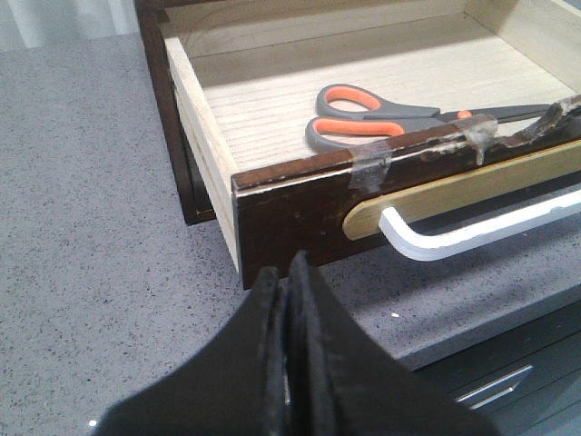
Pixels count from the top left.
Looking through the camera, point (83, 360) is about 32.3 centimeters away.
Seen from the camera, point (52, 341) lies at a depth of 33.3 centimeters.
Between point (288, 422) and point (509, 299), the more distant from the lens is point (509, 299).
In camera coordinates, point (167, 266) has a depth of 38.2 centimeters.
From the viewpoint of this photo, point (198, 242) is 40.1 centimeters away.
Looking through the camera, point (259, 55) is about 39.0 centimeters away.
